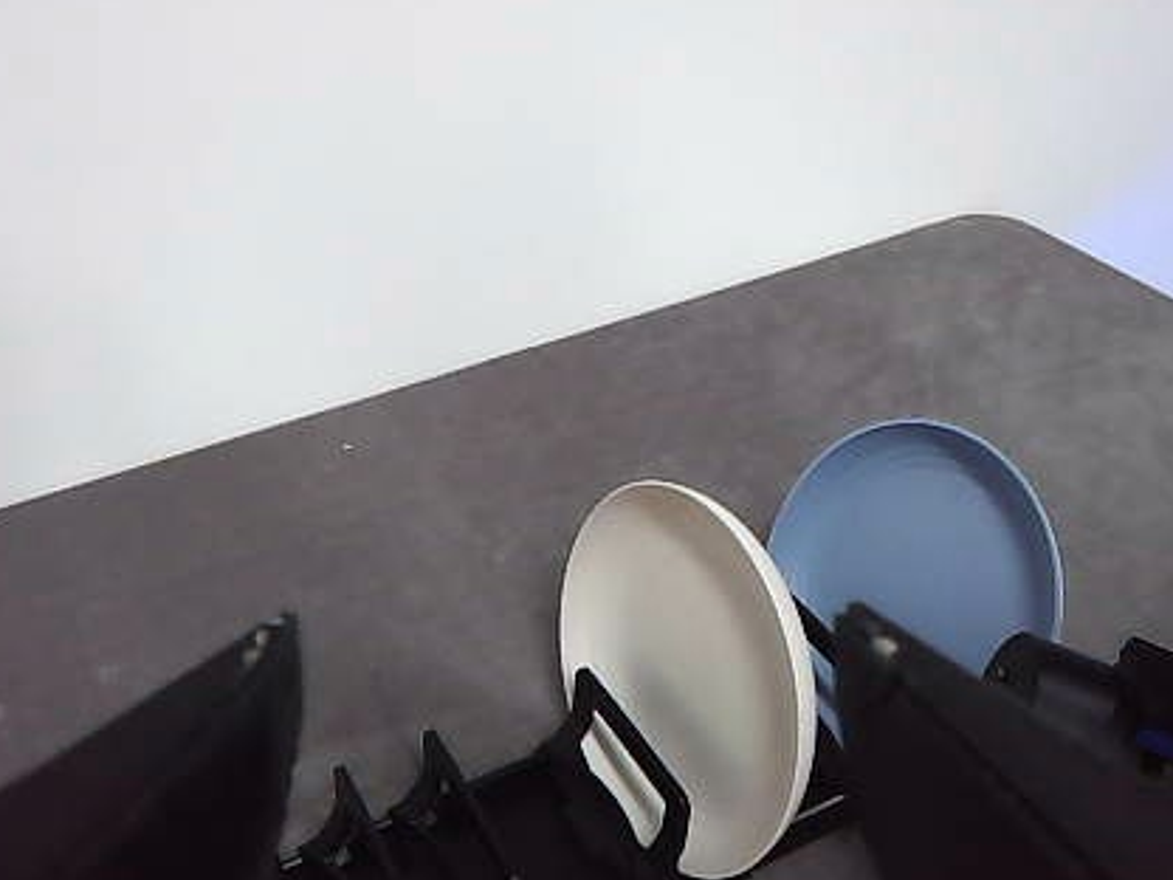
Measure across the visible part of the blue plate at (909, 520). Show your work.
True size ~ 16.5 cm
Opposite edges: (791, 491), (1061, 582)
Apparent size = sqrt((1061 - 791)**2 + (582 - 491)**2) = 285 px
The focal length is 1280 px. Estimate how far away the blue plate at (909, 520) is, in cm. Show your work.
Distance from the camera = focal length * true size / apparent size = 1280 * 16.5 / 285 = 74.1 cm
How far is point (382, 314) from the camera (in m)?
1.01
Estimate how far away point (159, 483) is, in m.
0.95
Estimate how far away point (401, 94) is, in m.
0.92
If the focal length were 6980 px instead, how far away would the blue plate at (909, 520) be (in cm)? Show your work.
Distance from the camera = focal length * true size / apparent size = 6980 * 16.5 / 285 = 404.1 cm
